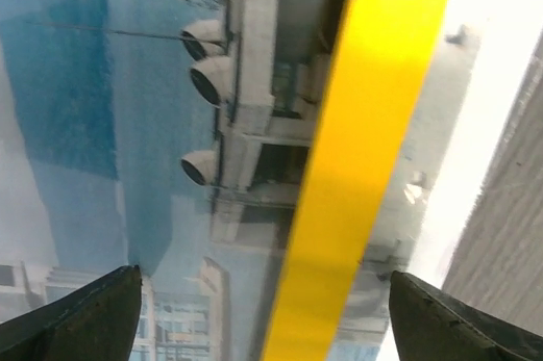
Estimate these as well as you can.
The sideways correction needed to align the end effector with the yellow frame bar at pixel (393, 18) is 3 cm to the right.
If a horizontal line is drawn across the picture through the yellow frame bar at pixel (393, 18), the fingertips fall below it.
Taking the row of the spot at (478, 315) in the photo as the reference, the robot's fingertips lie above it.
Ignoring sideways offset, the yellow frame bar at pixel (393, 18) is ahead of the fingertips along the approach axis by 1 cm.
